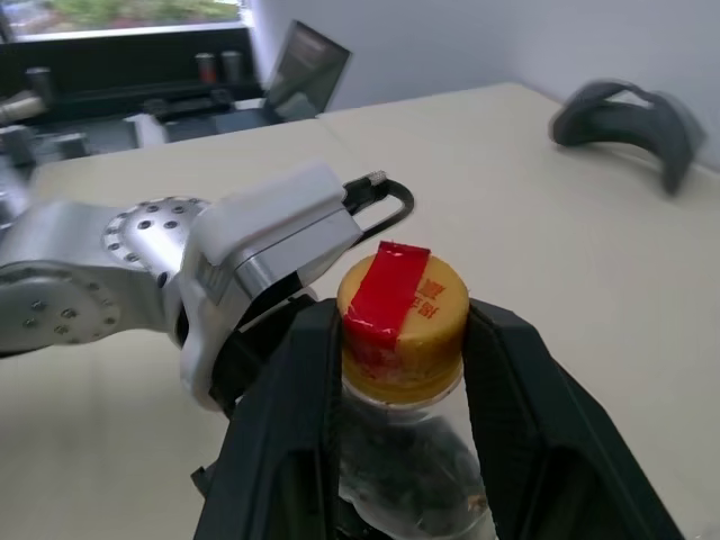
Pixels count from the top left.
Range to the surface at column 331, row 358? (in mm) 73 millimeters
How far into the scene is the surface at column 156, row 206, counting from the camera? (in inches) 9 inches
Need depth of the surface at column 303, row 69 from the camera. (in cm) 95 centimeters
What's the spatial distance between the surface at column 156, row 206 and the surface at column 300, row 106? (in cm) 79 centimeters
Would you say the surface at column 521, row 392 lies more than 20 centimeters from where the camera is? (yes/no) No
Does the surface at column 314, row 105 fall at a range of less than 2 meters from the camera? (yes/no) Yes
